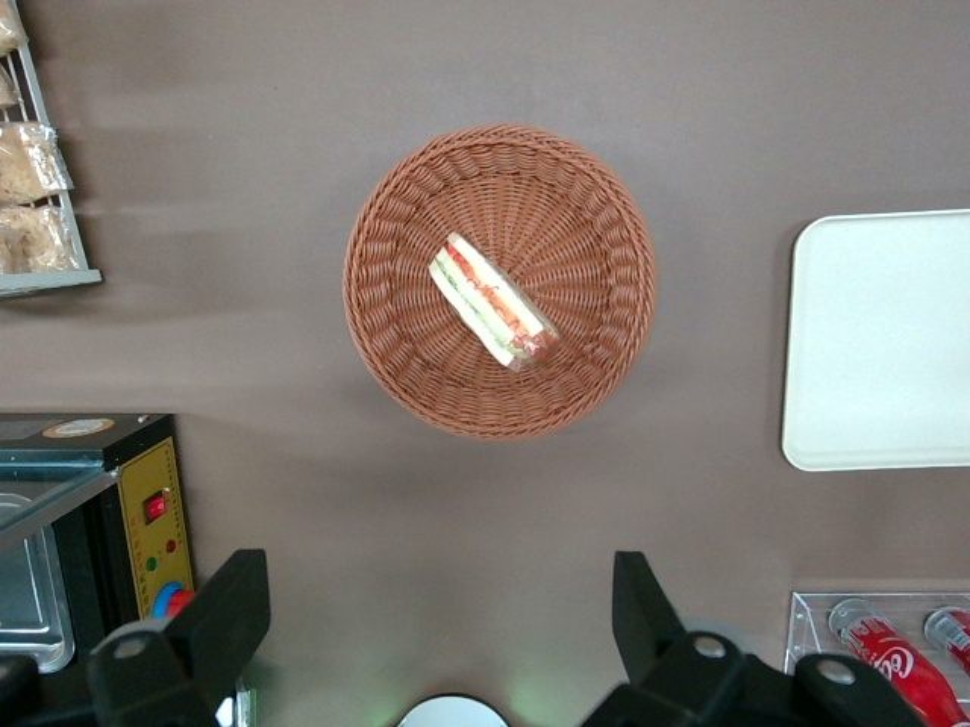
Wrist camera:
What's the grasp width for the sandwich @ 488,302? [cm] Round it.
My estimate is 5cm.
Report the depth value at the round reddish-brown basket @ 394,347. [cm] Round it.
About 60cm from the camera.
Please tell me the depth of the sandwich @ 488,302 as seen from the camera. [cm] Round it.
Its depth is about 51cm.
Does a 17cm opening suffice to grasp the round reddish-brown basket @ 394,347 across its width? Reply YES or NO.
NO.
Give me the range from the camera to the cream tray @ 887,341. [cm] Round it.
It's 60cm away.
